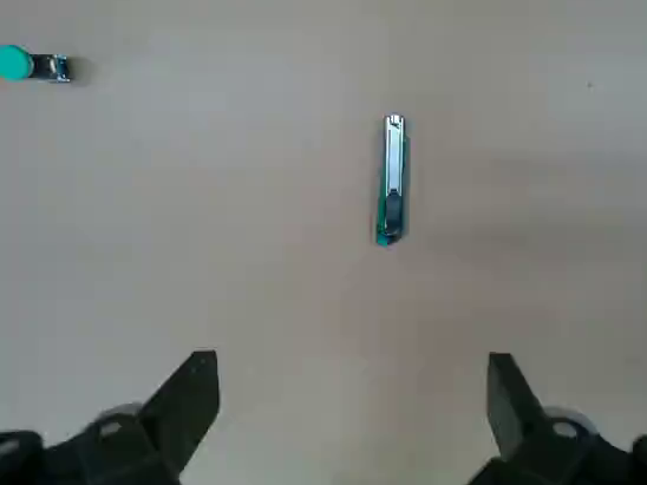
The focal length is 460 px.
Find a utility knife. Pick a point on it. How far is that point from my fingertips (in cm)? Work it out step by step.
Where the fingertips would meet: pixel (355, 360), depth ~ 15.6 cm
Utility knife: pixel (392, 181), depth ~ 60.0 cm
Forward = object depth - fingertip depth = 60.0 - 15.6 = 44.4 cm
Right of the fingertips ~ 2.5 cm
Down from the fingertips ~ -9.1 cm
Total distance = sqrt(forward**2 + right**2 + down**2) = sqrt(44.4**2 + 2.5**2 + (-9.1)**2) = 45.4 cm
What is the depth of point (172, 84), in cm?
58.4
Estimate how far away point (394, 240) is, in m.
0.62
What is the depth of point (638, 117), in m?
0.59
